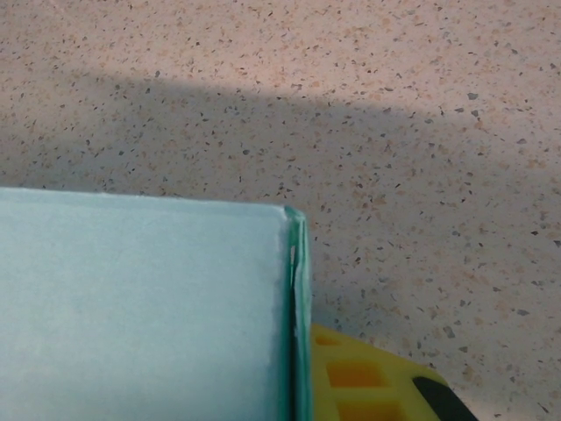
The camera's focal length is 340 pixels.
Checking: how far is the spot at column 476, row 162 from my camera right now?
6 in

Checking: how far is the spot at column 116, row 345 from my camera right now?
2 in

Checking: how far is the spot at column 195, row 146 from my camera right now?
7 in

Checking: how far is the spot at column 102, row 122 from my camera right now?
8 in

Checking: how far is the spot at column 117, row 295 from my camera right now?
2 in

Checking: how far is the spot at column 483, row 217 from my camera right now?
6 in

